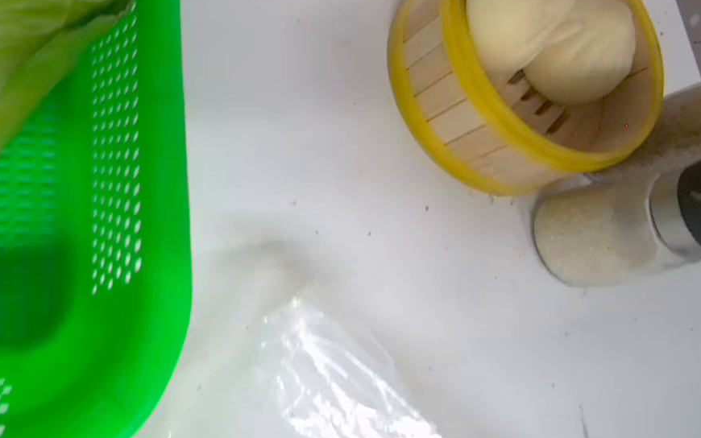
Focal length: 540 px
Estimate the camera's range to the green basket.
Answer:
about 20.2 cm
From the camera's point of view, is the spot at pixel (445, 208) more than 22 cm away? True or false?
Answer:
true
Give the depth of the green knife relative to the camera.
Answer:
no green knife visible
